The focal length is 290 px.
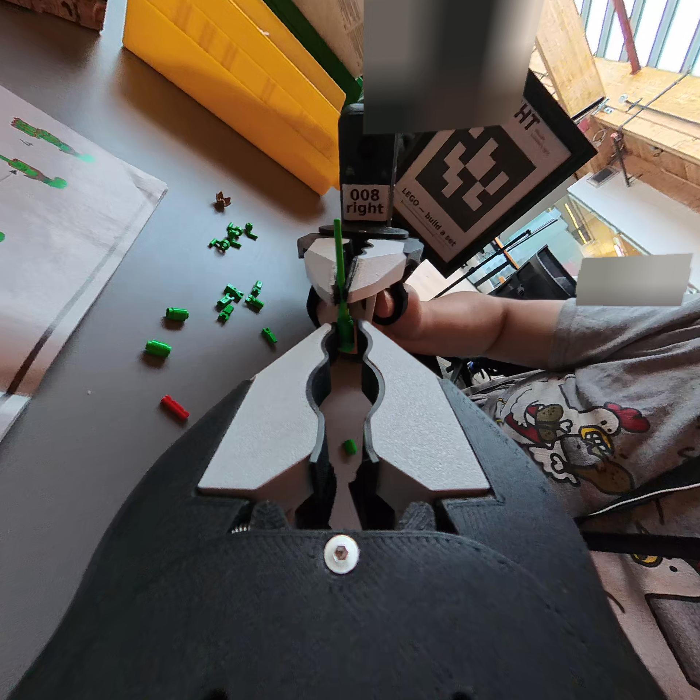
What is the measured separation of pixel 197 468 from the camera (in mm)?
69

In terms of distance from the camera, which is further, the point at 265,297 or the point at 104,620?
the point at 265,297

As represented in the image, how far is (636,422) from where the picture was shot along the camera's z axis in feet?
0.918

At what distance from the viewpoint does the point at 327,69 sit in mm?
599

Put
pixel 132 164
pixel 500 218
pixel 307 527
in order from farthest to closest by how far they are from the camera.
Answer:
pixel 500 218
pixel 132 164
pixel 307 527

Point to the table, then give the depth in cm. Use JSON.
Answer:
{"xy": [94, 435], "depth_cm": 12.8}

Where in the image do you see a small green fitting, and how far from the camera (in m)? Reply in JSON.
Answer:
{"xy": [345, 322], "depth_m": 0.134}

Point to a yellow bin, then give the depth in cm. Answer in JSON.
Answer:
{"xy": [234, 83], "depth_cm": 33.7}

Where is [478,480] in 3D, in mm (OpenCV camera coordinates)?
(29, 29, 65)

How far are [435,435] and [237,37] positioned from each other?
44.1 cm

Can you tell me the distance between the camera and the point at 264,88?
345 mm

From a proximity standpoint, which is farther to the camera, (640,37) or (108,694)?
(640,37)

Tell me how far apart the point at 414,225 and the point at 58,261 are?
609 mm

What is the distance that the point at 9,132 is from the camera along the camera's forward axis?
17.4 cm

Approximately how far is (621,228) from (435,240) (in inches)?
252.72

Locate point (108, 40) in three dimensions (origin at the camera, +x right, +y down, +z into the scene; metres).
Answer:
(-0.240, -0.308, 0.292)

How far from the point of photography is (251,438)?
0.076 m

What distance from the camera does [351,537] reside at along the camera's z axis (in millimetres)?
52

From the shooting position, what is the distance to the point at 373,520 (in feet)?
0.655

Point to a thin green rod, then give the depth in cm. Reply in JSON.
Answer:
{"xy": [338, 257], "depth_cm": 12.9}

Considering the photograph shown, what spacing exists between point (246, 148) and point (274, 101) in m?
0.063
